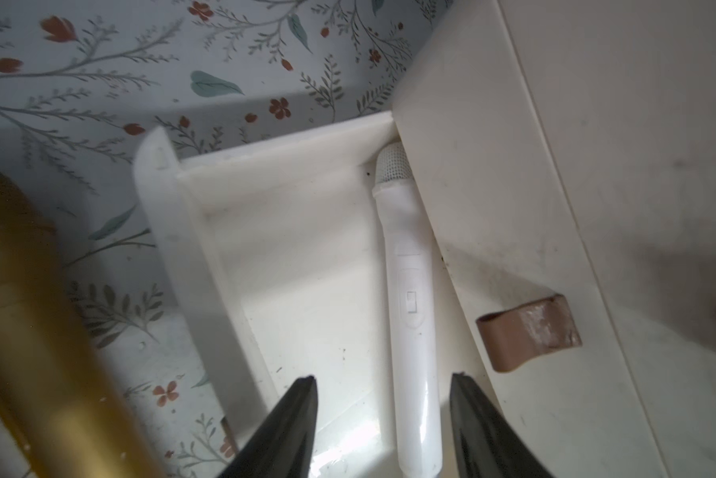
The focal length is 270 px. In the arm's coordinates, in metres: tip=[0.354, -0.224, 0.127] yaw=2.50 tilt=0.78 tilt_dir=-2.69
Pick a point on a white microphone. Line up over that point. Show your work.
White microphone: pixel (408, 236)
Spot straight below the gripper: (317, 343)
Error right in the picture: about 0.049 m
Error up in the picture: about 0.069 m
Picture right, in the arm's axes = (cos(yaw), sin(yaw)) = (cos(2.50), sin(2.50)) = (-0.801, 0.598)
Picture up, in the arm's axes = (-sin(yaw), cos(yaw)) = (-0.598, -0.801)
Move = error right * picture right + error up * picture up = 0.049 * (-0.801, 0.598) + 0.069 * (-0.598, -0.801) = (-0.081, -0.026) m
New position = tip + move = (0.354, -0.224) + (-0.081, -0.026) = (0.273, -0.250) m
Distance to move = sqrt((-0.081)^2 + (-0.026)^2) = 0.085 m
Already lined up (within 0.02 m)? 0.085 >= 0.02, so no
